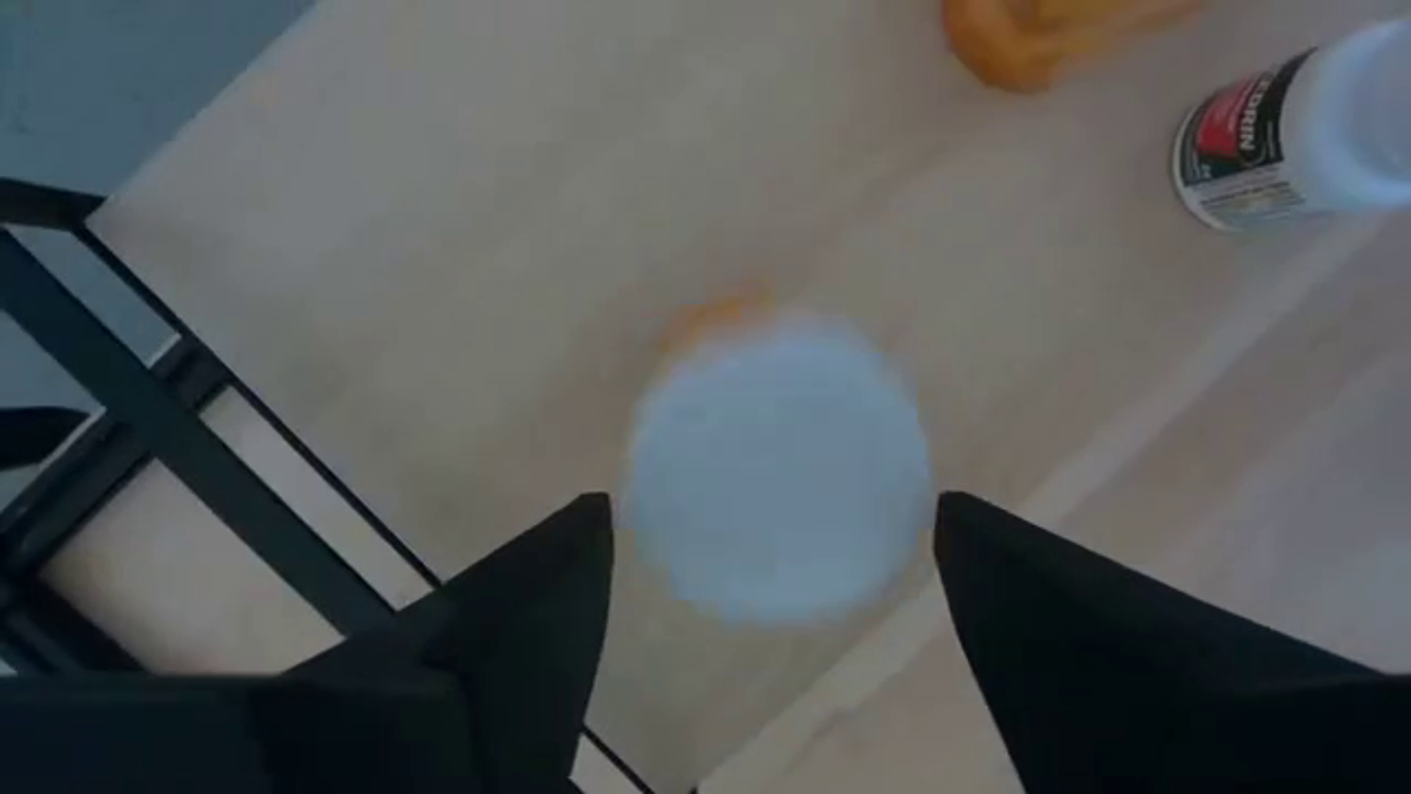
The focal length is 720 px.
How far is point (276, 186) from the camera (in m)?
0.151
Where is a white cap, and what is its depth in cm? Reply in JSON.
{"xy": [770, 497], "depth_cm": 9.0}
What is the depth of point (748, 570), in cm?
9.2
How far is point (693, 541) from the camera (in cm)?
9.1
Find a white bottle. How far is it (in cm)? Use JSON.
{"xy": [1301, 133], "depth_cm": 13.7}
